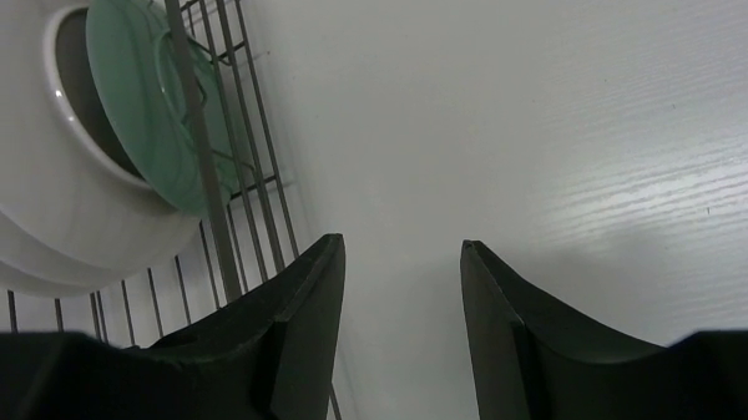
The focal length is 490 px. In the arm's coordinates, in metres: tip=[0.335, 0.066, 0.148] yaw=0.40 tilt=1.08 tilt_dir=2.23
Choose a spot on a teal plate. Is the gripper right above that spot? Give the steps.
Teal plate: pixel (129, 38)
Spot straight below the gripper: (519, 256)
Error right in the picture ≈ -0.178 m
Error up in the picture ≈ 0.120 m
Picture right, in the arm's axes = (cos(yaw), sin(yaw)) = (cos(0.40), sin(0.40)) = (0.921, 0.389)
Picture up, in the arm's axes = (-sin(yaw), cos(yaw)) = (-0.389, 0.921)
Move = error right · picture right + error up · picture up = -0.178 · (0.921, 0.389) + 0.120 · (-0.389, 0.921) = (-0.211, 0.041) m
Target = tip + move = (0.335, 0.066) + (-0.211, 0.041) = (0.124, 0.107) m
Distance to move = √((-0.211)² + 0.041²) = 0.215 m
Lined up (within 0.02 m)? 0.215 ≥ 0.02, so no
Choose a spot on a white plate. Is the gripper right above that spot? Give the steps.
White plate: pixel (62, 193)
Spot straight below the gripper: (519, 256)
Error right in the picture ≈ -0.189 m
Error up in the picture ≈ 0.031 m
Picture right, in the arm's axes = (cos(yaw), sin(yaw)) = (cos(0.40), sin(0.40)) = (0.921, 0.389)
Picture up, in the arm's axes = (-sin(yaw), cos(yaw)) = (-0.389, 0.921)
Move = error right · picture right + error up · picture up = -0.189 · (0.921, 0.389) + 0.031 · (-0.389, 0.921) = (-0.186, -0.045) m
Target = tip + move = (0.335, 0.066) + (-0.186, -0.045) = (0.149, 0.021) m
Distance to move = √((-0.186)² + (-0.045)²) = 0.191 m
Lined up (within 0.02 m)? 0.191 ≥ 0.02, so no
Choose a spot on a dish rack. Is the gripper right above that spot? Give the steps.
Dish rack: pixel (212, 13)
Spot straight below the gripper: (519, 256)
Error right in the picture ≈ -0.246 m
Error up in the picture ≈ 0.207 m
Picture right, in the arm's axes = (cos(yaw), sin(yaw)) = (cos(0.40), sin(0.40)) = (0.921, 0.389)
Picture up, in the arm's axes = (-sin(yaw), cos(yaw)) = (-0.389, 0.921)
Move = error right · picture right + error up · picture up = -0.246 · (0.921, 0.389) + 0.207 · (-0.389, 0.921) = (-0.307, 0.095) m
Target = tip + move = (0.335, 0.066) + (-0.307, 0.095) = (0.028, 0.161) m
Distance to move = √((-0.307)² + 0.095²) = 0.321 m
Lined up (within 0.02 m)? 0.321 ≥ 0.02, so no
